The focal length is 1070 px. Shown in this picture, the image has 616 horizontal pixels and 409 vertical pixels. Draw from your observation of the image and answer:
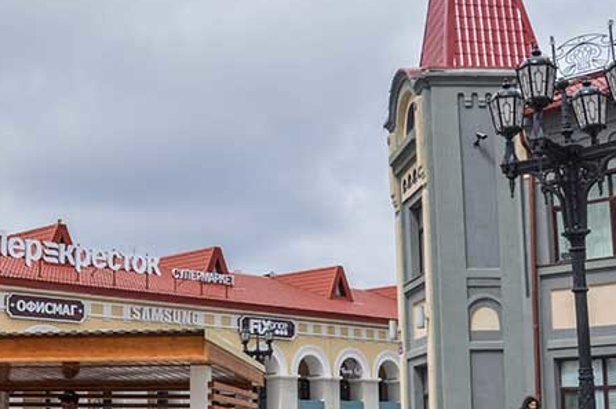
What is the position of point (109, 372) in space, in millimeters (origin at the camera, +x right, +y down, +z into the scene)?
(-1989, 1689, 10568)

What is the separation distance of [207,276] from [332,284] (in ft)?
27.0

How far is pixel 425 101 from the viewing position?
25.6 m

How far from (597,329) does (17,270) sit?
24.1 m

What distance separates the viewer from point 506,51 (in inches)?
1040

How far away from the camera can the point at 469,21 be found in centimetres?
2688

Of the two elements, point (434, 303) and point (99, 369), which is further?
point (434, 303)

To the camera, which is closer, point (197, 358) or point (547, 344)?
point (197, 358)

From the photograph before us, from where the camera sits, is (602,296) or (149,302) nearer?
(602,296)

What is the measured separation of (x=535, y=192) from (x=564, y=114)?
11846 millimetres

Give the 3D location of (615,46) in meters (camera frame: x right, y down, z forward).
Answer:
(6.32, -3.26, 23.56)

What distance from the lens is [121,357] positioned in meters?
8.61

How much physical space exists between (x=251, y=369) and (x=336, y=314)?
39.6m

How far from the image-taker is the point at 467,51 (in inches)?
1040

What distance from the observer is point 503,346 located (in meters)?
24.2

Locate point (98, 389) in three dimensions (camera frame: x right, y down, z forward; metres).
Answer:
(-2.33, 2.06, 11.69)

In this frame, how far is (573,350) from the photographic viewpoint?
2332cm

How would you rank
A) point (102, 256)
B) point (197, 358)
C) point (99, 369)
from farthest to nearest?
point (102, 256) → point (99, 369) → point (197, 358)

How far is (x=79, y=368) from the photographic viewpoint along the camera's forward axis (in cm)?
986

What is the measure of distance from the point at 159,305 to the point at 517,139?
73.6ft

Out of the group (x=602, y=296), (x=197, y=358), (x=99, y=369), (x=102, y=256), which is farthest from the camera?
(x=102, y=256)

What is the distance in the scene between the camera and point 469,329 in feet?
80.2

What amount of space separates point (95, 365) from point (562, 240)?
1669 cm
